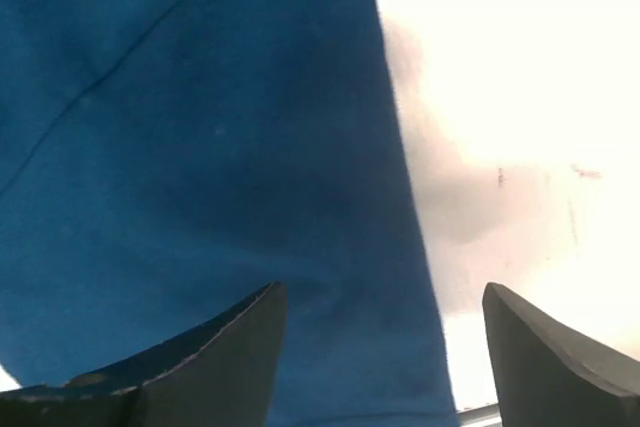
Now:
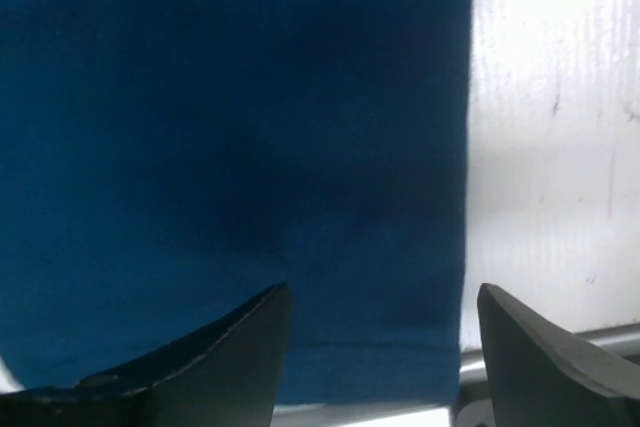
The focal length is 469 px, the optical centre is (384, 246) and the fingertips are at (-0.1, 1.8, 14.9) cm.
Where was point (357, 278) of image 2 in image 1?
[347, 361]
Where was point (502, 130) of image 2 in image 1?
[454, 207]
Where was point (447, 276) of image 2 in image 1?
[430, 350]
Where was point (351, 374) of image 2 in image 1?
out of view
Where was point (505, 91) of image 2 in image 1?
[447, 173]
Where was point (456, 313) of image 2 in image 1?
[445, 381]
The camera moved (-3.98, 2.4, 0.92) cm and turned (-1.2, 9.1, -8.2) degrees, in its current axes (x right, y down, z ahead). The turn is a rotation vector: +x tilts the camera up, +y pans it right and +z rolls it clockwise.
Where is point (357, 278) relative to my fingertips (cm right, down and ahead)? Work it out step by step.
Match in image 1: (347, 361)
Lens distortion: small
With the camera's turn undone = (347, 361) rotated by (1.2, -9.1, 8.2) degrees = (255, 342)
Shift in x = 255 − 357 = -102 px
Pixels from centre = 255 − 384 = -129 px
Depth = (focal length × move right − pixels from centre × move ahead) ÷ shift = (469 × (-3.98) − (-129) × 0.92) ÷ (-102) = (-1866.62 − (-118.68)) ÷ (-102) = -1747.94 ÷ (-102) = 17.1 cm
Right of the camera = (x − centre x) × depth ÷ focal length = (357 − 384) × 17.1 ÷ 469 = -1.0 cm
Down from the camera = (y − centre y) × depth ÷ focal length = (278 − 246) × 17.1 ÷ 469 = 1.2 cm
From the fingertips = (right, down, depth) − fingertips = (-1.0, 1.2, 17.1) − (-0.1, 1.8, 14.9) = (-0.9, -0.6, 2.2) cm
Between the fingers? no
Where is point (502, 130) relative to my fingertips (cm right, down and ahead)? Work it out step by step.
Match in image 1: (454, 207)
Lens distortion: small
With the camera's turn undone = (454, 207) rotated by (1.2, -9.1, 8.2) degrees = (385, 203)
Shift in x = 385 − 502 = -117 px
Pixels from centre = 385 − 384 = 1 px
Depth = (focal length × move right − pixels from centre × move ahead) ÷ shift = (469 × (-3.98) − 1 × 0.92) ÷ (-117) = (-1866.62 − 0.92) ÷ (-117) = -1867.54 ÷ (-117) = 16.0 cm
Right of the camera = (x − centre x) × depth ÷ focal length = (502 − 384) × 16.0 ÷ 469 = 4.0 cm
Down from the camera = (y − centre y) × depth ÷ focal length = (130 − 246) × 16.0 ÷ 469 = -4.0 cm
From the fingertips = (right, down, depth) − fingertips = (4.0, -4.0, 16.0) − (-0.1, 1.8, 14.9) = (4.1, -5.8, 1.1) cm
Between the fingers? no
